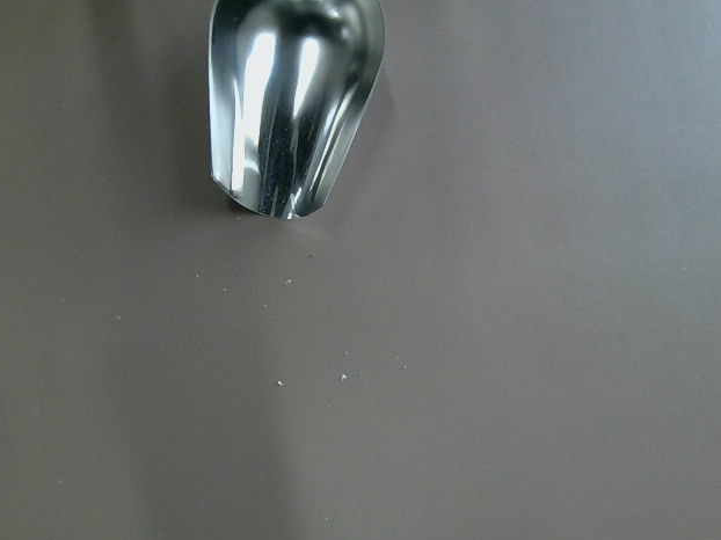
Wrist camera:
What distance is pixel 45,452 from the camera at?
13.0 in
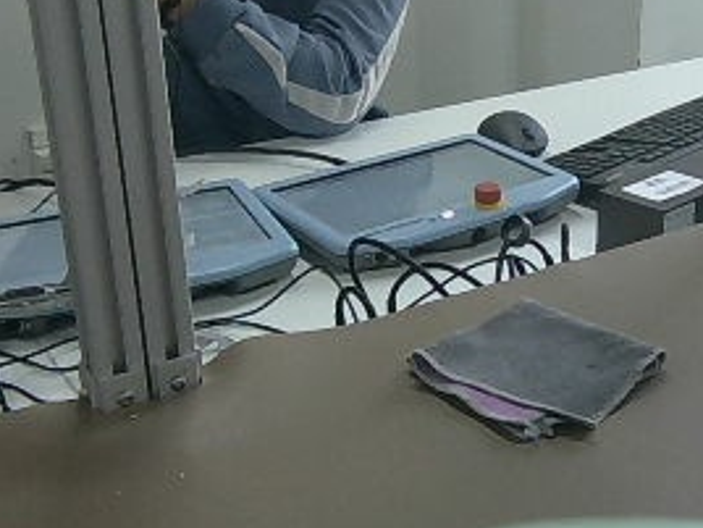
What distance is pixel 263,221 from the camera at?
48.1 in
